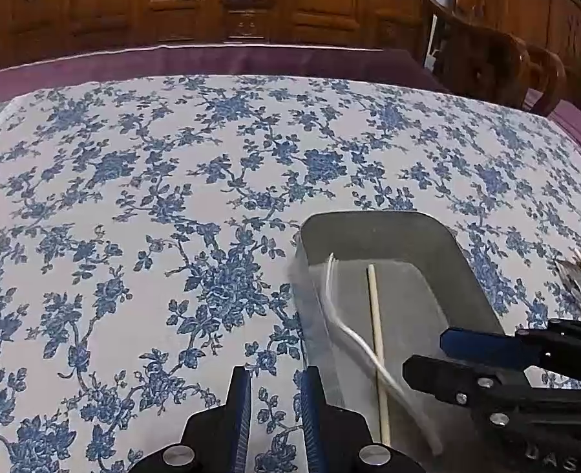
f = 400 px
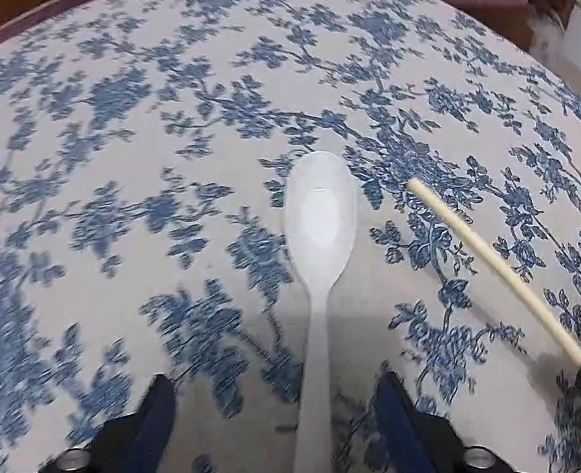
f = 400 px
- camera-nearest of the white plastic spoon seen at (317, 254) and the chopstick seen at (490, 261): chopstick
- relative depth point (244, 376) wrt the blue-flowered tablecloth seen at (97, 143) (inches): -3
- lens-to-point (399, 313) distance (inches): 6
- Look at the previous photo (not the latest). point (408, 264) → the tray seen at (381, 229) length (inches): 2
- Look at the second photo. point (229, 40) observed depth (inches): 12
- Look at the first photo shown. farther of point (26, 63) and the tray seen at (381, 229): point (26, 63)
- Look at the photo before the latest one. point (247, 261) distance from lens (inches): 13
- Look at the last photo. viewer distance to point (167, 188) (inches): 8
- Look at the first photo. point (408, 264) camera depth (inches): 13
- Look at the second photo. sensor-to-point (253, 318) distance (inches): 6
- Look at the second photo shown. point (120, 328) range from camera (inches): 6
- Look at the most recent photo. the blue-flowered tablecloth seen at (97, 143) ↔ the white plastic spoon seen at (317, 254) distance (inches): 6
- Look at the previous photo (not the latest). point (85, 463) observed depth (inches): 7
